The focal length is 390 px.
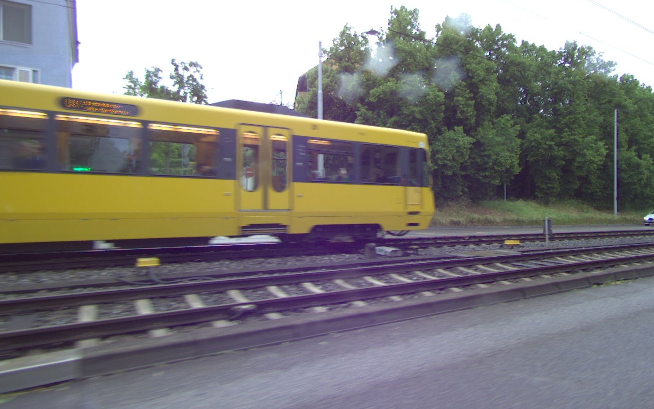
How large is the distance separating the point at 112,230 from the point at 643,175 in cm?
5025

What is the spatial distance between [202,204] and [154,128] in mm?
3083

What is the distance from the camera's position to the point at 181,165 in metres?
8.76

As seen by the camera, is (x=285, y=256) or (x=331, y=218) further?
(x=331, y=218)

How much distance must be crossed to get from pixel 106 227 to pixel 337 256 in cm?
525

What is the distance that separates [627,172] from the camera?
130 ft

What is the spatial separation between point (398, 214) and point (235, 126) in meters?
5.52

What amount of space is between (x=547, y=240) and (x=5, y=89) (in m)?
16.5

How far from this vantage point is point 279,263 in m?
8.79

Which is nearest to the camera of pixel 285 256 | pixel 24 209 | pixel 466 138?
pixel 24 209

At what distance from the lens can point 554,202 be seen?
131ft

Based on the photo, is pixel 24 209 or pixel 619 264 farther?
pixel 619 264

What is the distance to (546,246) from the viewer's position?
13002 mm

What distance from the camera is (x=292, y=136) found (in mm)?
10157

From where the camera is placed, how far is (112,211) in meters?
8.09

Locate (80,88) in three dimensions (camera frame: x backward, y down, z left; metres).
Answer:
(-7.89, -2.26, 5.04)

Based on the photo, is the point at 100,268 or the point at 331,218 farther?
the point at 331,218

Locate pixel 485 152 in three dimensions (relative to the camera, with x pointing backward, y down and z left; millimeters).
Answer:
(-30875, -3904, -12310)

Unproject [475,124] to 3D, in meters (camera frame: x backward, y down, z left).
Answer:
(-31.44, -6.13, -11.76)

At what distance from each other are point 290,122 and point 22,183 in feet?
19.1

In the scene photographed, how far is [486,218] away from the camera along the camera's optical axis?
93.9 ft

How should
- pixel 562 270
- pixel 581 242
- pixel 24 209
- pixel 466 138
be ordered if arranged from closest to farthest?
pixel 24 209
pixel 562 270
pixel 581 242
pixel 466 138

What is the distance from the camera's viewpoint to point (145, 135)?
1068cm
